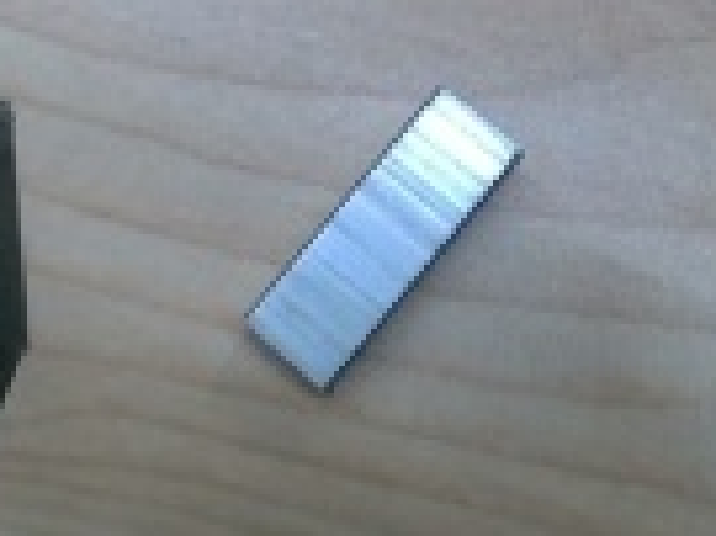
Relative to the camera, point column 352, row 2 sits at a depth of 143 millimeters.
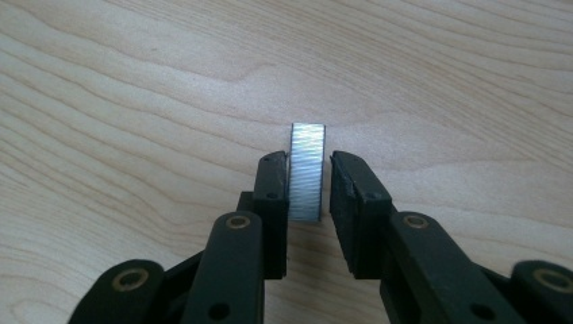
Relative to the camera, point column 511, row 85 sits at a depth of 115 millimeters.
